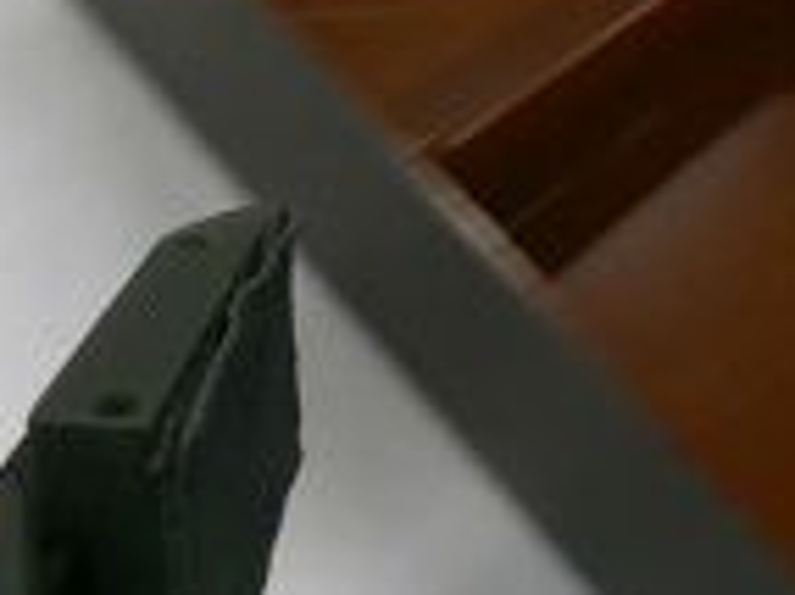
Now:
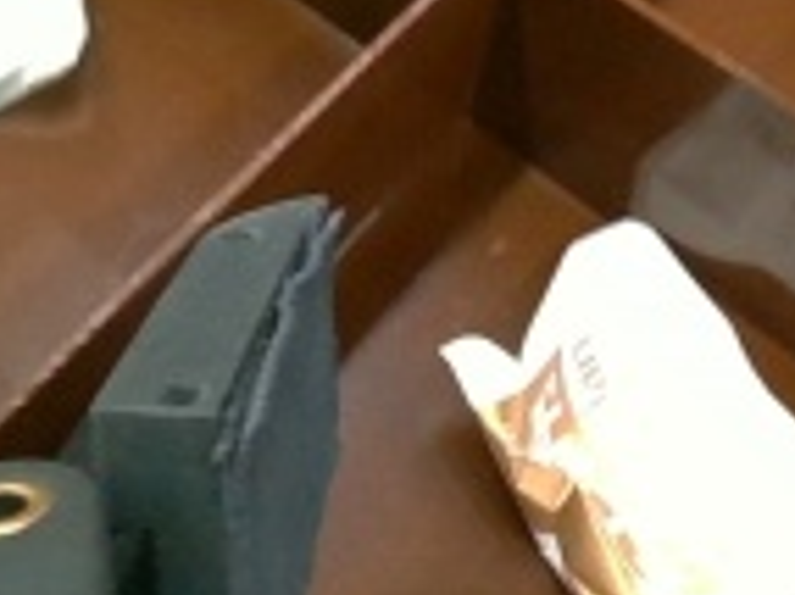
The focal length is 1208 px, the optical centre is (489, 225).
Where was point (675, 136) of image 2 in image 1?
out of view
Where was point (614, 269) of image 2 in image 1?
out of view
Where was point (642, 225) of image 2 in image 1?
out of view
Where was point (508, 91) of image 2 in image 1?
out of view
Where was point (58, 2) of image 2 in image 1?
out of view
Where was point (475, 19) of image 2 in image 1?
out of view
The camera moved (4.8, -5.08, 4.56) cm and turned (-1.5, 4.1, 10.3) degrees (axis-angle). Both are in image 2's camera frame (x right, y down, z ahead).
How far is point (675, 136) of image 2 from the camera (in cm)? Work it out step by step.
Same point in image 1: out of view, so can't triangulate
Depth by eye ≈ 16.7 cm
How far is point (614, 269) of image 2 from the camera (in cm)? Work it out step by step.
Same point in image 1: out of view, so can't triangulate
Depth by eye ≈ 17.8 cm
